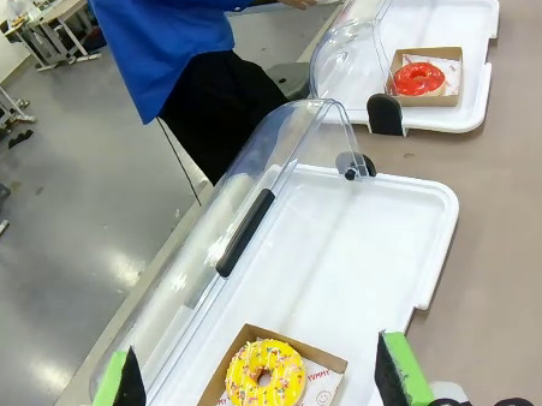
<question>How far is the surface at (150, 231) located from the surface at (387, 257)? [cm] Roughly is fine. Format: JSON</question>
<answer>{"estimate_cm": 181}</answer>
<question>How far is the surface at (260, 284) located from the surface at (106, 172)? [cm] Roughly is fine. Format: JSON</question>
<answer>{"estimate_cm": 240}</answer>
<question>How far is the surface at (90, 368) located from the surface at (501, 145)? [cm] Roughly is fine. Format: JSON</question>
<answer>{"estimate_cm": 181}</answer>
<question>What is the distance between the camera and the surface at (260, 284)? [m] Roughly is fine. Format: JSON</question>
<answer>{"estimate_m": 0.58}</answer>
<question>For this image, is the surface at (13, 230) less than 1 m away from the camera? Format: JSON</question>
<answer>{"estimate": false}</answer>
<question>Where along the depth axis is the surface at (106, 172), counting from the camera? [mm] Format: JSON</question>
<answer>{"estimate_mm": 2711}</answer>
